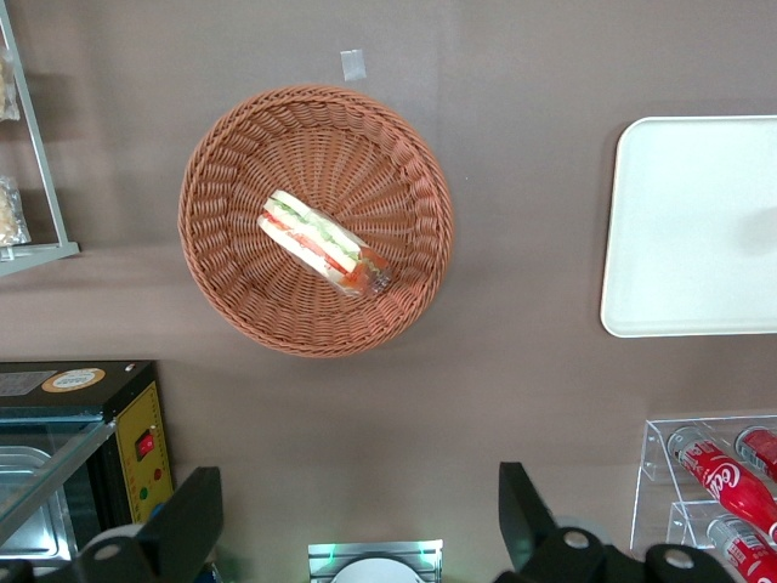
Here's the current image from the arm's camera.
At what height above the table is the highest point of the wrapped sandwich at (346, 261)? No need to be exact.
approximately 13 cm
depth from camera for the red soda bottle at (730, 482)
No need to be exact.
approximately 54 cm
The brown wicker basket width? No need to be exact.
approximately 29 cm
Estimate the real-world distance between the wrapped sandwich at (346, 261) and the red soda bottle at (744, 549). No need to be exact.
approximately 56 cm
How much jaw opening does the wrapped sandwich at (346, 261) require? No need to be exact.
approximately 5 cm
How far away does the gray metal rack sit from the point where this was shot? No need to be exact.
approximately 50 cm
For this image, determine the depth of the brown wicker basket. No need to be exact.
approximately 52 cm
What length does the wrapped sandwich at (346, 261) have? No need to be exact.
approximately 16 cm
